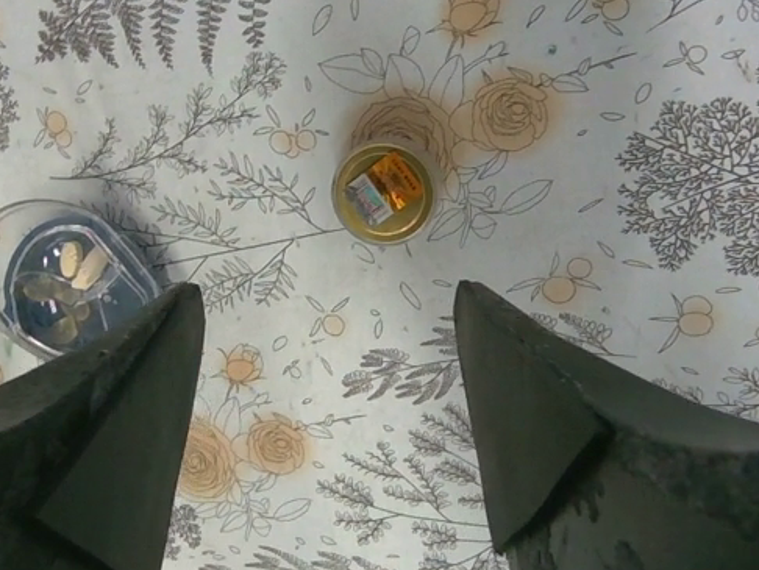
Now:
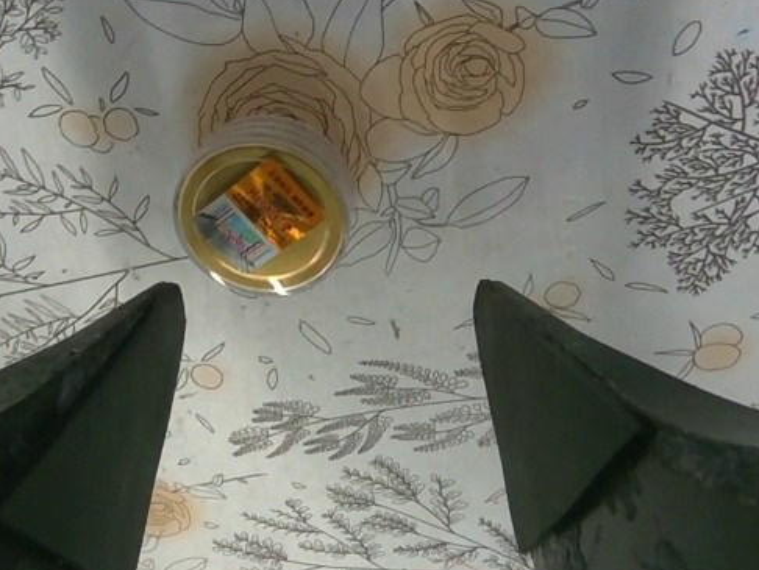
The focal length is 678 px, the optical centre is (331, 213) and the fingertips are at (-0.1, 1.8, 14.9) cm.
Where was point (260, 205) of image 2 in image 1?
[385, 180]
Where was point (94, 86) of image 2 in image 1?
[294, 116]
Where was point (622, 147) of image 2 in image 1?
[610, 161]
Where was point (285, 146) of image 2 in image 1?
[402, 148]
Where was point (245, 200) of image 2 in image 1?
[376, 176]
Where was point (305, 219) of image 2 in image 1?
[410, 191]
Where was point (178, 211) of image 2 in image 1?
[332, 197]
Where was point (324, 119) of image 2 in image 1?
[426, 139]
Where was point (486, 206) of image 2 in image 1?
[526, 200]
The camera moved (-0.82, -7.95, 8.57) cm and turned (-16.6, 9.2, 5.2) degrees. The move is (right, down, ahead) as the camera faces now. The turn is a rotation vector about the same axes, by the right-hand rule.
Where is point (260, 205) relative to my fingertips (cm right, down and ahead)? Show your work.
In image 1: (385, 180)
Lens distortion: small
Without the rotation = (385, 180) rotated by (16.6, -9.2, -5.2) degrees = (262, -26)
Disparity in y = -26 − 205 = -231 px
Pixels from centre = -26 − 213 = -239 px
Depth = (focal length × move down − pixels from centre × move ahead) ÷ disparity = (678 × (-7.95) − (-239) × 8.57) ÷ (-231) = (-5390.1 − (-2048.23)) ÷ (-231) = -3341.87 ÷ (-231) = 14.5 cm
Right of the camera = (x − centre x) × depth ÷ focal length = (260 − 331) × 14.5 ÷ 678 = -1.5 cm
Down from the camera = (y − centre y) × depth ÷ focal length = (205 − 213) × 14.5 ÷ 678 = -0.2 cm
From the fingertips = (right, down, depth) − fingertips = (-1.5, -0.2, 14.5) − (-0.1, 1.8, 14.9) = (-1.4, -2.0, -0.4) cm
Between the fingers? maybe
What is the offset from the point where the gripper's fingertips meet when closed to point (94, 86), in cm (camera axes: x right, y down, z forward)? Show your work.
In image 1: (294, 116)
Lens distortion: small
Without the rotation = (294, 116) rotated by (16.6, -9.2, -5.2) degrees = (154, -95)
Disparity in y = -95 − 86 = -181 px
Pixels from centre = -95 − 213 = -308 px
Depth = (focal length × move down − pixels from centre × move ahead) ÷ disparity = (678 × (-7.95) − (-308) × 8.57) ÷ (-181) = (-5390.1 − (-2639.56)) ÷ (-181) = -2750.54 ÷ (-181) = 15.2 cm
Right of the camera = (x − centre x) × depth ÷ focal length = (94 − 331) × 15.2 ÷ 678 = -5.3 cm
Down from the camera = (y − centre y) × depth ÷ focal length = (86 − 213) × 15.2 ÷ 678 = -2.8 cm
From the fingertips = (right, down, depth) − fingertips = (-5.3, -2.8, 15.2) − (-0.1, 1.8, 14.9) = (-5.2, -4.6, 0.3) cm
Between the fingers? no
